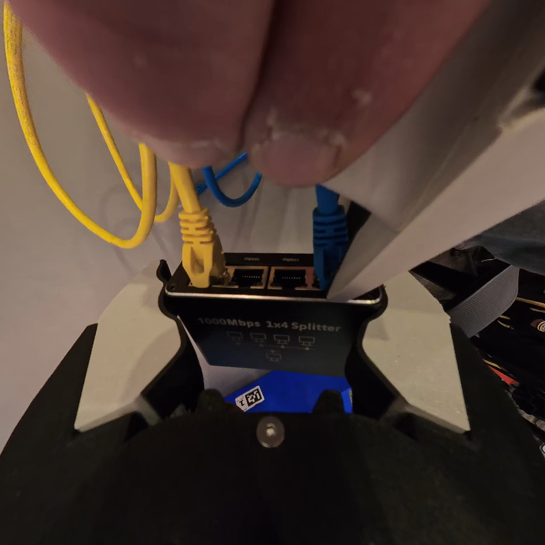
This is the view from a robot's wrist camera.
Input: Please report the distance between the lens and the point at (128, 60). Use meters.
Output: 0.026
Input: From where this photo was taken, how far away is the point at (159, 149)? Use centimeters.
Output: 3.6
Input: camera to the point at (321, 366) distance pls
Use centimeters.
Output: 11.2
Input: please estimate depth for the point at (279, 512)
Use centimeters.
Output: 3.9
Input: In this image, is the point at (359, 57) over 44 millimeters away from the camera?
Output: nope
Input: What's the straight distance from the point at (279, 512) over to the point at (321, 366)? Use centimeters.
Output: 7.6
